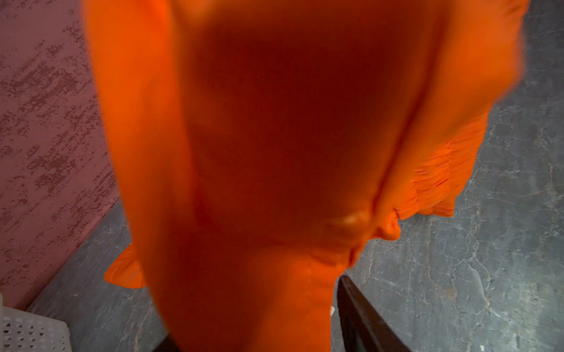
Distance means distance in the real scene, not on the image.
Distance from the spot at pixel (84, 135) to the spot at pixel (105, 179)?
99mm

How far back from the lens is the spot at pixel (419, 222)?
228mm

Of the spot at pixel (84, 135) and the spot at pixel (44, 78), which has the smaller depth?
the spot at pixel (44, 78)

